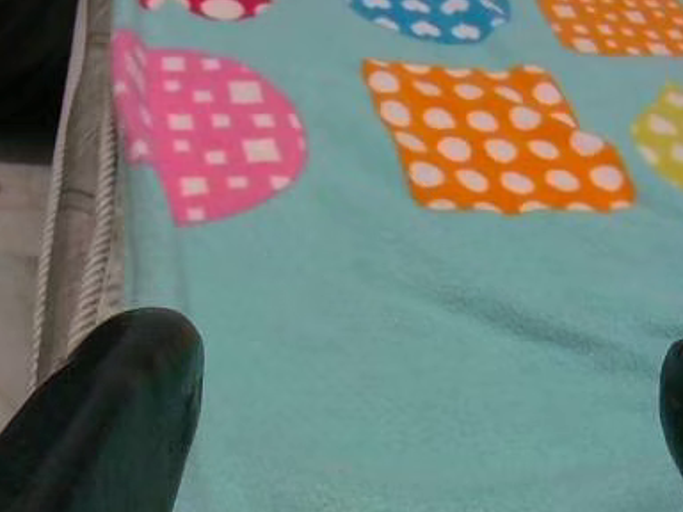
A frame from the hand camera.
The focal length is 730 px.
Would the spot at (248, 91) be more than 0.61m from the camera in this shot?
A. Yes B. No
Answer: B.
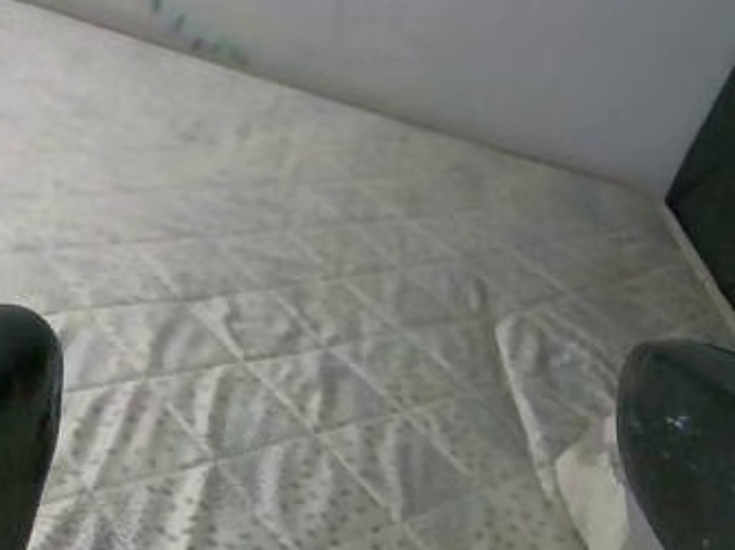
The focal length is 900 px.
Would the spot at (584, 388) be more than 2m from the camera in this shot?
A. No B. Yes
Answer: A.
